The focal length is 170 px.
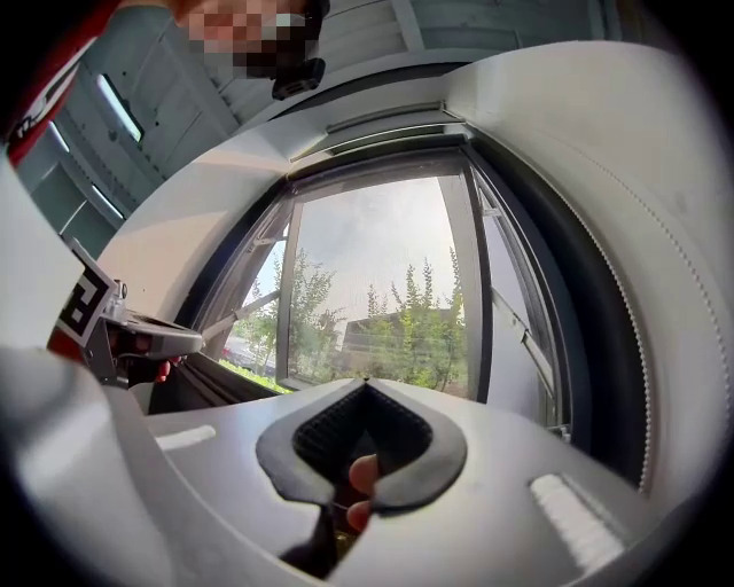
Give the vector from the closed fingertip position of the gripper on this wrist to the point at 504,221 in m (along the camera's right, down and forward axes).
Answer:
(0.295, -0.202, 0.186)

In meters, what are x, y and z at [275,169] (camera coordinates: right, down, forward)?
(-0.371, -0.512, 0.582)

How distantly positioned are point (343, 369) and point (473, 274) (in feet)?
1.617

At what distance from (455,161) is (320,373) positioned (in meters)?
0.855

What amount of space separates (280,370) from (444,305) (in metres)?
0.615

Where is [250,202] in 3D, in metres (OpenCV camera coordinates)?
(-0.398, -0.314, 0.498)

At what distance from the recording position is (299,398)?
0.078 metres

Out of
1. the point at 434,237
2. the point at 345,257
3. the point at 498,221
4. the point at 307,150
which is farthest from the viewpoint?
the point at 307,150

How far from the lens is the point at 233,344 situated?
1.473ft

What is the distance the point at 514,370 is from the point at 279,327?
0.730 metres

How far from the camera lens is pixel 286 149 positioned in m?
0.612

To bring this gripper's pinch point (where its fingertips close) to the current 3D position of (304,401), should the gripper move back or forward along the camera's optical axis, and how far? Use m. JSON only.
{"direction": "back", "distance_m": 0.031}

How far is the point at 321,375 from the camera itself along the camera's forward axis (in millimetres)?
563

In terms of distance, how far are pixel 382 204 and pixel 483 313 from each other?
1.542ft

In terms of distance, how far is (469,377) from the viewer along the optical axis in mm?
408

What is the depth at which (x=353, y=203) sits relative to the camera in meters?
0.606

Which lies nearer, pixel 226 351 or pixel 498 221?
pixel 498 221

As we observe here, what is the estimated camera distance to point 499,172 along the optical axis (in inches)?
10.69

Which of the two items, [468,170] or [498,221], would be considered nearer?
[498,221]

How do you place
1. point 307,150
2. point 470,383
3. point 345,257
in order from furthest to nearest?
point 307,150 > point 345,257 > point 470,383

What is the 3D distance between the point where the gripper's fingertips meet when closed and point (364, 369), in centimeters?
45.7

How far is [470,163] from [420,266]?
0.332 metres

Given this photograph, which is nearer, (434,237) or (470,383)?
(470,383)

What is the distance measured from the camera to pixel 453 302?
461 mm

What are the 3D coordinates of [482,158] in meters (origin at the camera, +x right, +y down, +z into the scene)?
(0.295, -0.342, 0.327)

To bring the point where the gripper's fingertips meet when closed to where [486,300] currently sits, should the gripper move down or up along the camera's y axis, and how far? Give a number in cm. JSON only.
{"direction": "up", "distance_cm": 3.3}

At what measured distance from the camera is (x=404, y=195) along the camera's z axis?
21.70 inches
